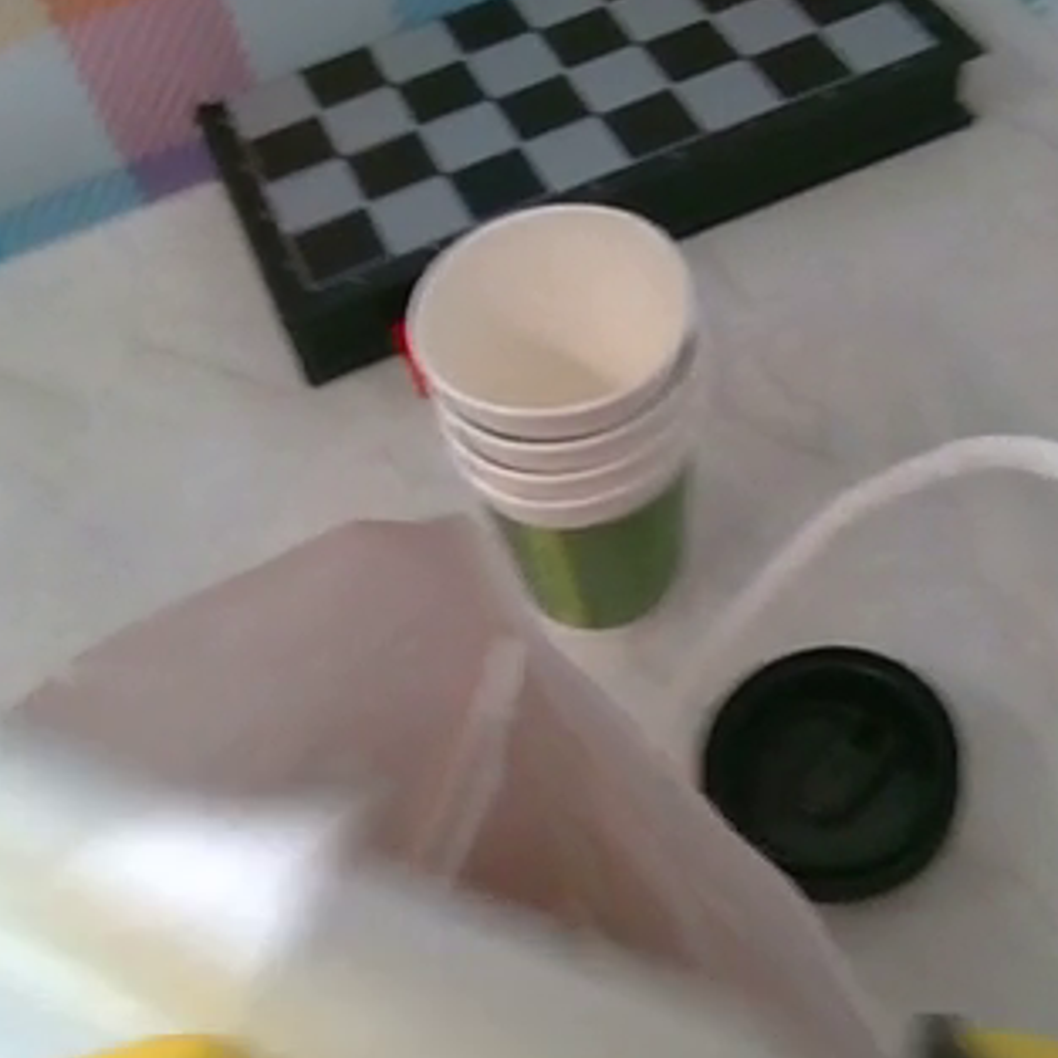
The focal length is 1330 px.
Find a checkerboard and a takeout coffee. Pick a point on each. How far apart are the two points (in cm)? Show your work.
Checkerboard: at (610, 113), depth ≈ 63.8 cm
Takeout coffee: at (593, 427), depth ≈ 39.8 cm
Gap in the image plane ≈ 18.5 cm
Depth gap = 63.8 − 39.8 = 24.0 cm
Straight-line distance = √(gap in the image plane² + depth gap²) = √(18.5² + 24.0²) = 30.3 cm
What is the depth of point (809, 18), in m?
0.66
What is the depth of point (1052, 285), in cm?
59.6
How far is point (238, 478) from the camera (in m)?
0.60
